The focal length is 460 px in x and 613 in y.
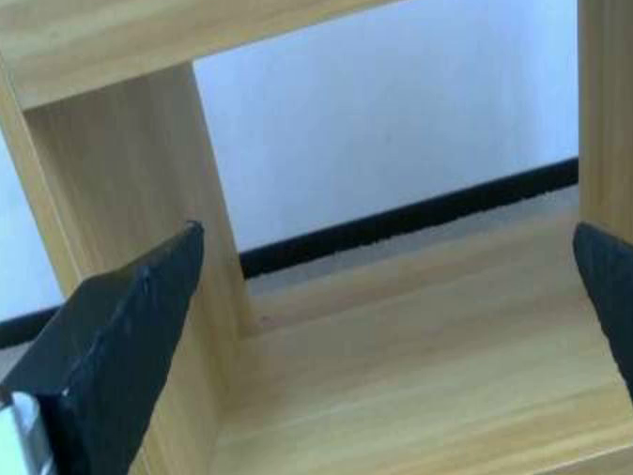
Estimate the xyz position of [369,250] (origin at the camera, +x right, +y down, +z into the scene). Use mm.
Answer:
(121, 21, 1013)

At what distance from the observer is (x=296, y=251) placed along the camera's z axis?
1050mm

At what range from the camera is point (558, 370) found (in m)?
0.453

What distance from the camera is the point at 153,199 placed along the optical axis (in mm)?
485

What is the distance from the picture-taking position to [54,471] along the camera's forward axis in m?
0.079

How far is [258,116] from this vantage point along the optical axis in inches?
38.21

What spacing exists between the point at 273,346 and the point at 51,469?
0.564 m

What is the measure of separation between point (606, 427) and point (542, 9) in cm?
71.8

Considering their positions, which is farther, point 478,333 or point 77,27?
point 478,333

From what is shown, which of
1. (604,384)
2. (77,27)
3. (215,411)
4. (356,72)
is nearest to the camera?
(77,27)

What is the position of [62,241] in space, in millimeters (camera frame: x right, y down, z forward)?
(-178, 2, 336)

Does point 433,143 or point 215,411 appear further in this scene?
point 433,143

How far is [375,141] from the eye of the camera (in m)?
0.977

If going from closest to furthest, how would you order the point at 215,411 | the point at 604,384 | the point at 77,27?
the point at 77,27 < the point at 604,384 < the point at 215,411

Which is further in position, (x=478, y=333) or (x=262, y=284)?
(x=262, y=284)

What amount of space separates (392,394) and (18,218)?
3.054 feet

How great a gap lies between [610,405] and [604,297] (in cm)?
37.5

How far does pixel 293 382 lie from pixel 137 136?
27.6cm

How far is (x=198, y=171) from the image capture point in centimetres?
62.8

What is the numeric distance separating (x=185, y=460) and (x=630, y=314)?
43.4cm

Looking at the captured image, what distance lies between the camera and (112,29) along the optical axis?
0.286 m

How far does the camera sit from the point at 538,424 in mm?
413

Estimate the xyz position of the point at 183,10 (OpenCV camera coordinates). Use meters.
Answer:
(-0.079, -0.102, 0.281)
